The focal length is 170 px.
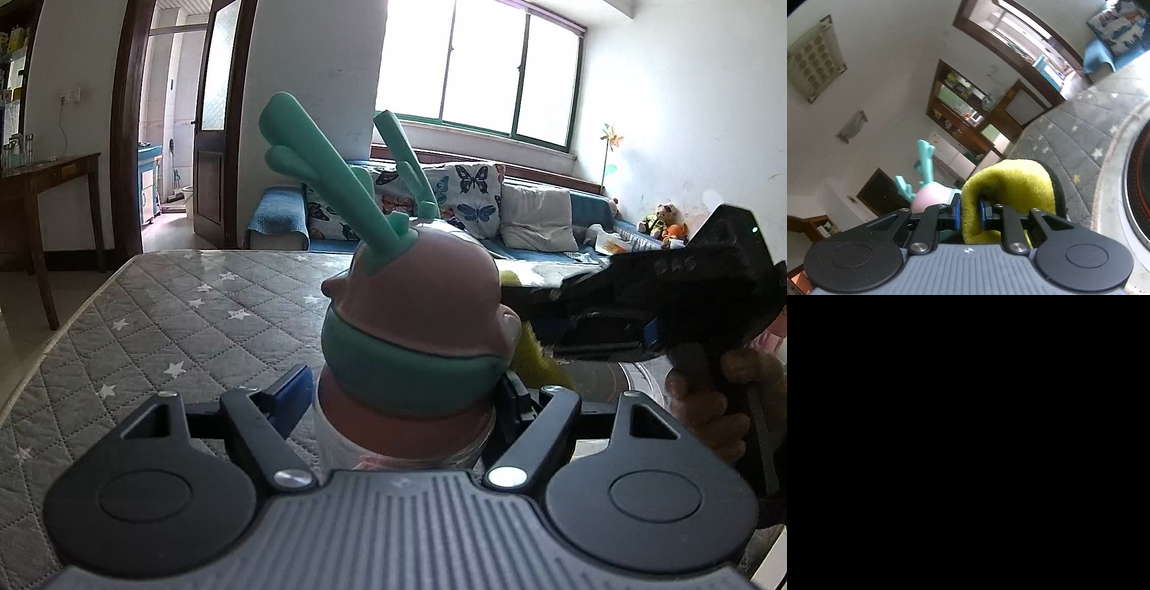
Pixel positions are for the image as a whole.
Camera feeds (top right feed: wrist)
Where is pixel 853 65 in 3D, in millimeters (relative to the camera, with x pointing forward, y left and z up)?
(2013, 1880, 1511)

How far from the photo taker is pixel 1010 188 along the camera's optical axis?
4.34 inches

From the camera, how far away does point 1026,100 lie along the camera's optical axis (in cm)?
260.1

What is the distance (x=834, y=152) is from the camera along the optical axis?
126.04 inches

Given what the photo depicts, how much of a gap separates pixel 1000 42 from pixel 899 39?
5.726ft

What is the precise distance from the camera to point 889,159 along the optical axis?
4272 millimetres

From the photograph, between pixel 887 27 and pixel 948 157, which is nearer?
pixel 887 27

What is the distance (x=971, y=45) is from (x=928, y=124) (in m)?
2.933

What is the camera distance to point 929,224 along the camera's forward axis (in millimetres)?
74

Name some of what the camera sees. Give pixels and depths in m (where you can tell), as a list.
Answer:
- folded yellow-green cloth (1009, 181): 0.110 m
- pink lid (932, 197)
- round metal-rimmed dark appliance (1136, 181)

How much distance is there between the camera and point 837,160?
3.487 m

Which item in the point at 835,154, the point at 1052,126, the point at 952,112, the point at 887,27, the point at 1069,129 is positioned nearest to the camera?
the point at 1069,129

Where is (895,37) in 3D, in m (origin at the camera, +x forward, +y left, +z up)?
(2.187, 1.252, 2.051)

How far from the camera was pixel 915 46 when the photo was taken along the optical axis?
110.55 inches

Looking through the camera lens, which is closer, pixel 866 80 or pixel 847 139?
pixel 866 80

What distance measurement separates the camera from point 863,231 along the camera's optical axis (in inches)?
2.37

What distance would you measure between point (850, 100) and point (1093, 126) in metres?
3.608

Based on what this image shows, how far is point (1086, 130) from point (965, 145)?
498.9 cm
